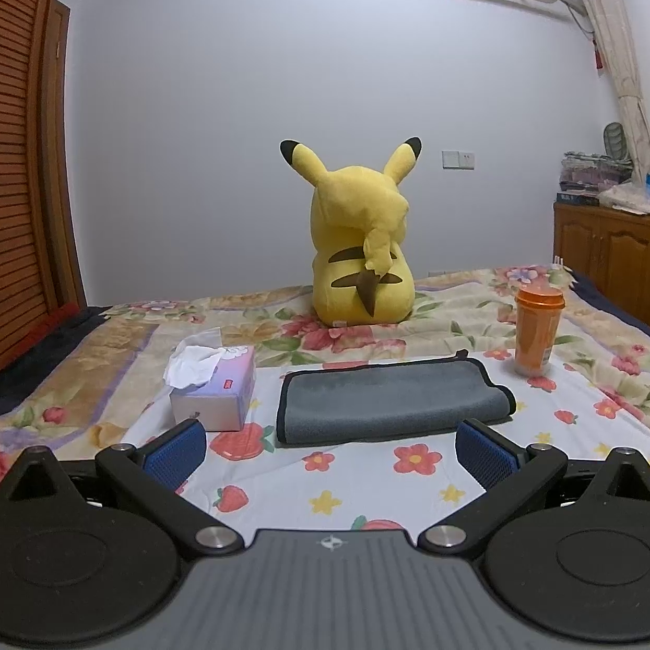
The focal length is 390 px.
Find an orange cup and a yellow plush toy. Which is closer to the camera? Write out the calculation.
Orange cup: at (540, 304), depth ≈ 51.2 cm
Yellow plush toy: at (363, 283), depth ≈ 79.6 cm
Comparison: 51.2 < 79.6
Closer: orange cup
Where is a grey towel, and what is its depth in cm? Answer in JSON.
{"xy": [424, 396], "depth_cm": 50.8}
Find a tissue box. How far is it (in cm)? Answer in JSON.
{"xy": [221, 403], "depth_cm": 45.7}
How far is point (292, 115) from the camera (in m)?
1.586
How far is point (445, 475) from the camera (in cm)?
37.5
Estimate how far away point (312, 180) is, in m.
0.897
